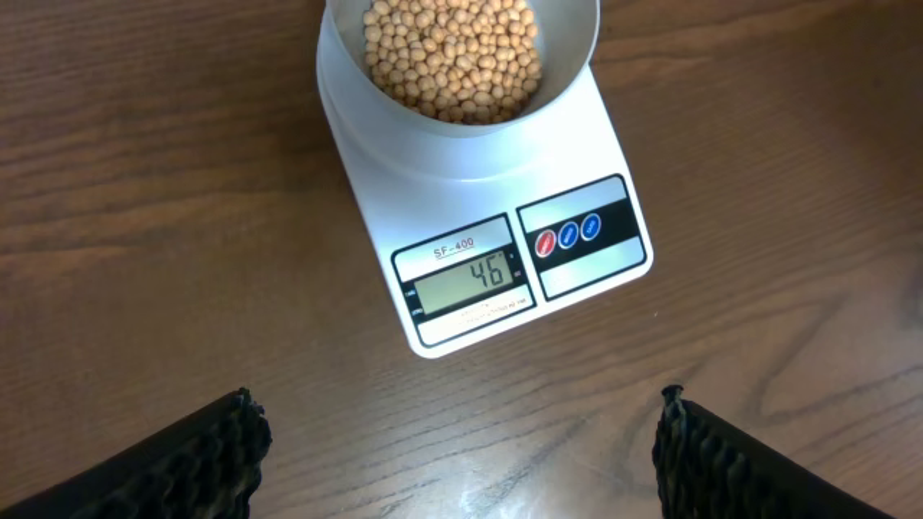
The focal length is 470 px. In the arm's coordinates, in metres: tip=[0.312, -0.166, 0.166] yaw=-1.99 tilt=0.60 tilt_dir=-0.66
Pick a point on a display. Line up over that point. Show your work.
Display: pixel (469, 280)
Spot straight below the gripper: (412, 357)
Gap right in the picture ≈ 0.029 m
Gap up in the picture ≈ 0.043 m
Picture right, in the arm's axes = (cos(yaw), sin(yaw)) = (cos(-1.99), sin(-1.99)) = (-0.407, -0.913)
Picture up, in the arm's axes = (-sin(yaw), cos(yaw)) = (0.913, -0.407)
Move = gap right * picture right + gap up * picture up = 0.029 * (-0.407, -0.913) + 0.043 * (0.913, -0.407) = (0.027, -0.044) m
New position = tip + move = (0.312, -0.166) + (0.027, -0.044) = (0.339, -0.210) m
Length of the move = sqrt(0.027^2 + (-0.044)^2) = 0.052 m
Lined up already (within 0.02 m)? 0.052 >= 0.02, so no
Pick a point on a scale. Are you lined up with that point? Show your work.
Scale: pixel (501, 209)
Spot straight below the gripper: (412, 357)
Gap right in the picture ≈ 0.046 m
Gap up in the picture ≈ 0.082 m
Picture right, in the arm's axes = (cos(yaw), sin(yaw)) = (cos(-1.99), sin(-1.99)) = (-0.407, -0.913)
Picture up, in the arm's axes = (-sin(yaw), cos(yaw)) = (0.913, -0.407)
Move = gap right * picture right + gap up * picture up = 0.046 * (-0.407, -0.913) + 0.082 * (0.913, -0.407) = (0.056, -0.075) m
New position = tip + move = (0.312, -0.166) + (0.056, -0.075) = (0.368, -0.241) m
Length of the move = sqrt(0.056^2 + (-0.075)^2) = 0.094 m
Lined up (within 0.02 m)? 0.094 >= 0.02, so no
